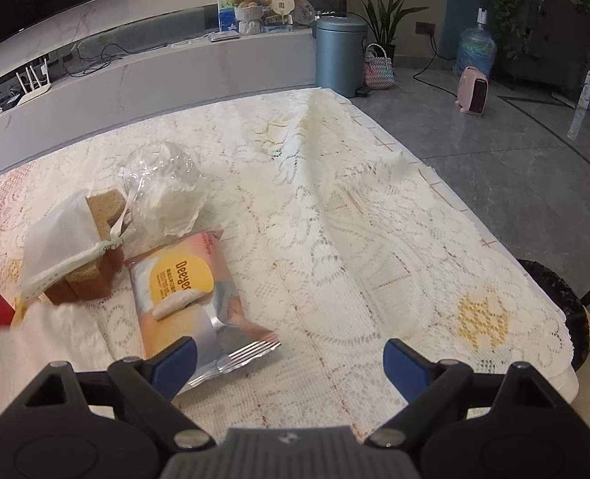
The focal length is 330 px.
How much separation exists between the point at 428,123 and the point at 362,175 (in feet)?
4.08

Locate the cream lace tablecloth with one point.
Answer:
(363, 229)

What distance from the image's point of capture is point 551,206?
3.186 ft

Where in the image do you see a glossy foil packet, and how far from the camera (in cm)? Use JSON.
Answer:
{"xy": [189, 292], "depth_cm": 19.8}

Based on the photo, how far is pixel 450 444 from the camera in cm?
5.2

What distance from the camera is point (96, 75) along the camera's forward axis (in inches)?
47.92

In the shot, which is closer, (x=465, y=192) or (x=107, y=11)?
(x=465, y=192)

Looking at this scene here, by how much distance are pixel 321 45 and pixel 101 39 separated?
3.682 feet

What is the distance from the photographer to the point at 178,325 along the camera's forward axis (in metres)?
0.19

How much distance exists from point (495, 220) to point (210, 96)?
1351 mm

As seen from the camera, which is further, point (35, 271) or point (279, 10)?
point (279, 10)

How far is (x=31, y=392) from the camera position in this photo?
58 mm

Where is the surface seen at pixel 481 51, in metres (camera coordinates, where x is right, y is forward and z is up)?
(1.251, 1.744, 1.297)

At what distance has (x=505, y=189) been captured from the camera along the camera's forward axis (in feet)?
3.36

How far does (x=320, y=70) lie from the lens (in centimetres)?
148.4

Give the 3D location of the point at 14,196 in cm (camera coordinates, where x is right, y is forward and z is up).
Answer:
(-40.6, 35.6, 7.2)

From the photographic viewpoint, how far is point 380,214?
301 millimetres

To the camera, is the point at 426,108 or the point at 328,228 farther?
the point at 426,108

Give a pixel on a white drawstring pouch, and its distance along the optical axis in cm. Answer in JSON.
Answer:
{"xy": [58, 239], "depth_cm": 23.1}

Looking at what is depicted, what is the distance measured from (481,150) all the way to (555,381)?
1.28 meters
